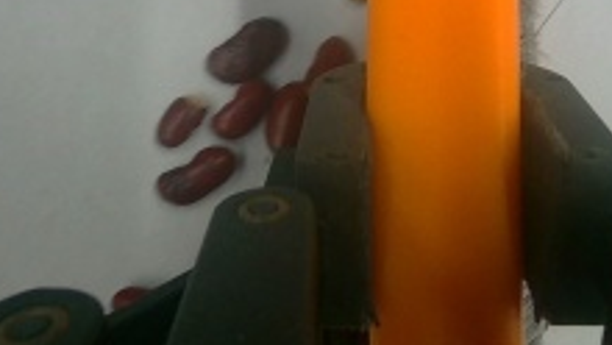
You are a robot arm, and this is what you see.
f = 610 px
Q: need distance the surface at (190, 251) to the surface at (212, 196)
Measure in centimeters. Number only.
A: 1.2
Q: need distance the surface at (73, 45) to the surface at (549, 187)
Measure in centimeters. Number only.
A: 9.3
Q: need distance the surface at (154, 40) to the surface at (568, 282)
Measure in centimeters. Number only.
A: 9.0
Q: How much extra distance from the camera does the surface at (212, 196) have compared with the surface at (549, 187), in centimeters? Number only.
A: 5.9
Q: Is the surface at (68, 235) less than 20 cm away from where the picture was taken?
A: yes
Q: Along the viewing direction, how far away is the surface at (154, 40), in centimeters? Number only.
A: 12.3
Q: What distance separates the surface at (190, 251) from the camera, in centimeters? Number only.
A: 12.7
